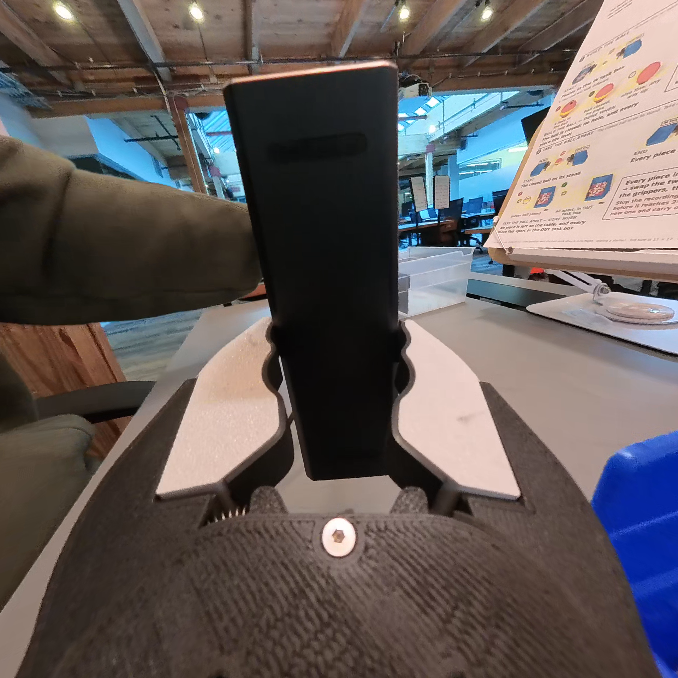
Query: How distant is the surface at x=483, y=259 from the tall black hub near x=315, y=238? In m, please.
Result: 5.48 meters
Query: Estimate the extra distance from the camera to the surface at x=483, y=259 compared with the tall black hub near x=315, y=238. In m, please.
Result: 4.73 meters
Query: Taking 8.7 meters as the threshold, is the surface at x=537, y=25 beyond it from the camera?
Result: no
